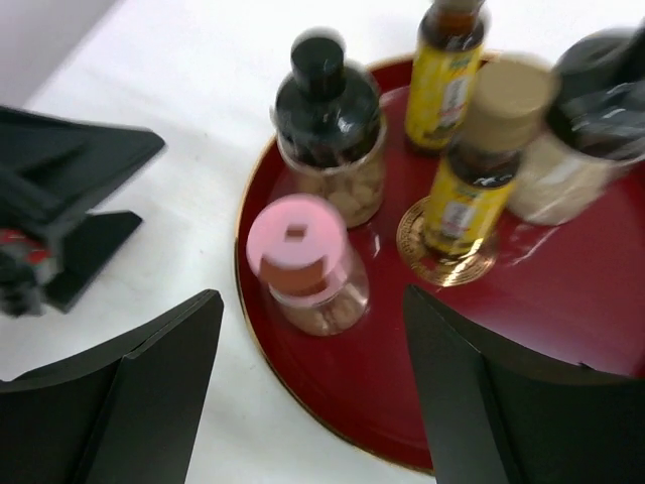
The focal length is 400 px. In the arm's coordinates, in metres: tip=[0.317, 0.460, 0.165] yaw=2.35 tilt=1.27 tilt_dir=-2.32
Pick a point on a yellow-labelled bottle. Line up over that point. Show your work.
Yellow-labelled bottle: pixel (514, 93)
Spot straight below the gripper: (346, 348)
Error right in the picture: about 0.079 m
Error up in the picture: about 0.066 m
Picture right, in the arm's axes = (cos(yaw), sin(yaw)) = (cos(2.35), sin(2.35)) = (-0.703, 0.711)
Picture up, in the arm's axes = (-sin(yaw), cos(yaw)) = (-0.711, -0.703)
Move = error right * picture right + error up * picture up = 0.079 * (-0.703, 0.711) + 0.066 * (-0.711, -0.703) = (-0.102, 0.010) m
Target = tip + move = (0.317, 0.460) + (-0.102, 0.010) = (0.215, 0.470) m
Distance to move = sqrt((-0.102)^2 + 0.010^2) = 0.102 m
Lined up to begin with (within 0.02 m)? 0.102 >= 0.02, so no
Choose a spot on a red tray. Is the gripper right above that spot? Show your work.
Red tray: pixel (560, 291)
Spot straight below the gripper: (346, 348)
Error right in the picture: about 0.145 m
Error up in the picture: about 0.032 m
Picture right, in the arm's axes = (cos(yaw), sin(yaw)) = (cos(2.35), sin(2.35)) = (-0.703, 0.711)
Picture up, in the arm's axes = (-sin(yaw), cos(yaw)) = (-0.711, -0.703)
Move = error right * picture right + error up * picture up = 0.145 * (-0.703, 0.711) + 0.032 * (-0.711, -0.703) = (-0.125, 0.081) m
Target = tip + move = (0.317, 0.460) + (-0.125, 0.081) = (0.192, 0.541) m
Distance to move = sqrt((-0.125)^2 + 0.081^2) = 0.149 m
Lined up (within 0.02 m)? 0.149 >= 0.02, so no
